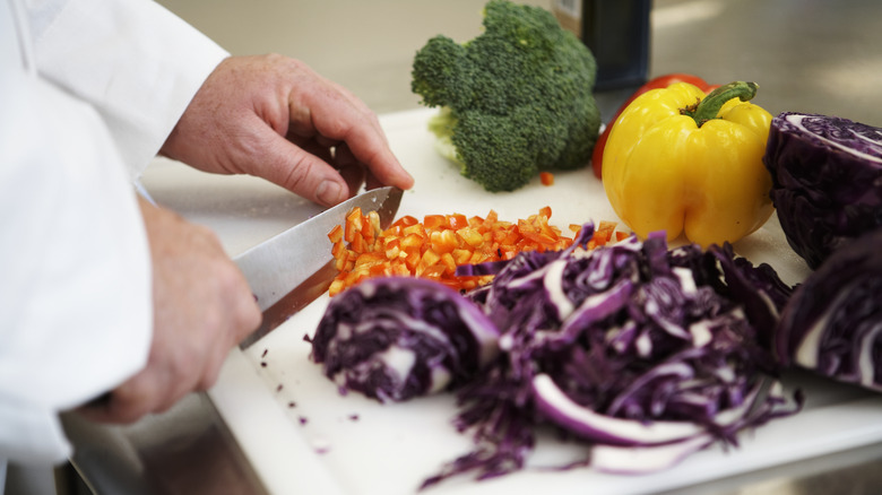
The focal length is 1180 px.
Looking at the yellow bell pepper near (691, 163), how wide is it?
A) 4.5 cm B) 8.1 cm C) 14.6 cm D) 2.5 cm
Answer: B
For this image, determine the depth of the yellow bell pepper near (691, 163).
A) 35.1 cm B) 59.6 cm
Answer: B
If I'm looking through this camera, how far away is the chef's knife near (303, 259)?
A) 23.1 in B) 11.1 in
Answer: A
